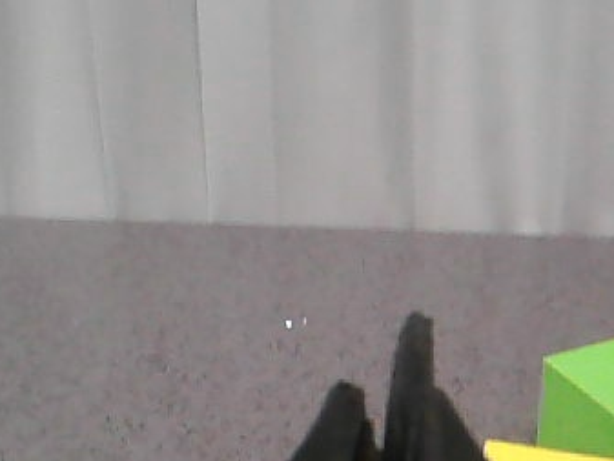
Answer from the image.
[request] What is the direct line distance between pixel (11, 214) and pixel (110, 248)?
A. 13.5 cm
B. 8.4 cm
C. 5.2 cm
D. 3.3 cm
[reply] A
[request] If I'm looking through this camera, how far away is pixel (110, 248)?
A. 39.0 cm
B. 77.4 cm
C. 55.0 cm
[reply] B
[request] How far from the camera would you say pixel (8, 84) is?
A. 80.6 cm
B. 135.6 cm
[reply] A
[request] What is the depth value of pixel (11, 214)?
A. 85.5 cm
B. 19.8 cm
C. 41.1 cm
[reply] A
[request] At what distance from the camera does pixel (580, 66) appear?
A. 40.7 cm
B. 71.3 cm
[reply] B
[request] Which lies at the greater depth: pixel (414, 199) or pixel (361, 308)?
A. pixel (414, 199)
B. pixel (361, 308)
[reply] A
